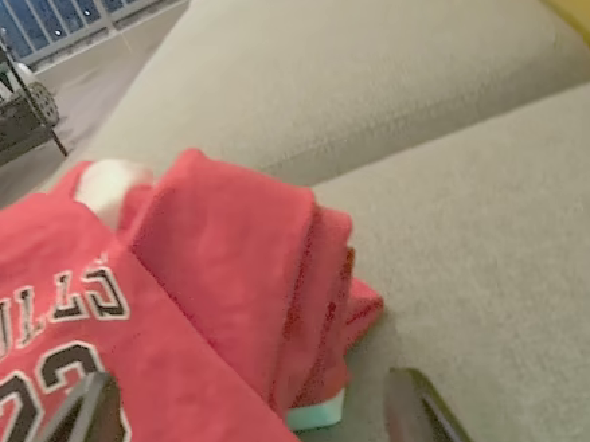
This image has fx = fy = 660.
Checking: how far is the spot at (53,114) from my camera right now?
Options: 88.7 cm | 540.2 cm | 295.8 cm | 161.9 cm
295.8 cm
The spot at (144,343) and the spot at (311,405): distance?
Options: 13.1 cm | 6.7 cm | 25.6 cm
6.7 cm
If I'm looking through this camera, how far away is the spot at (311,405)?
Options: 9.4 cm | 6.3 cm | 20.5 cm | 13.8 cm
20.5 cm
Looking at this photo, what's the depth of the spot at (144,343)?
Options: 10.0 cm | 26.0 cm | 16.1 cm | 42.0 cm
16.1 cm
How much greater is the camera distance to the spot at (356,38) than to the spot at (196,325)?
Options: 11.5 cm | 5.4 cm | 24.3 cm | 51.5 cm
51.5 cm
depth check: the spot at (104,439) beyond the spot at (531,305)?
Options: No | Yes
No
